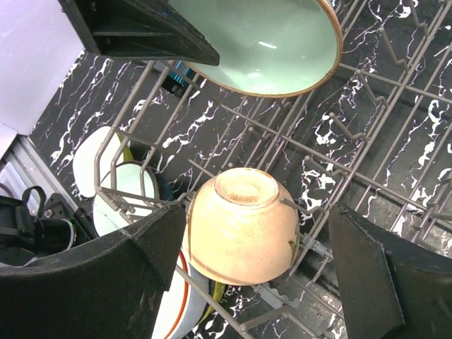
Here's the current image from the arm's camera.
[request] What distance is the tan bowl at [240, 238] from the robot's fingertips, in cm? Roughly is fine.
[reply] 11
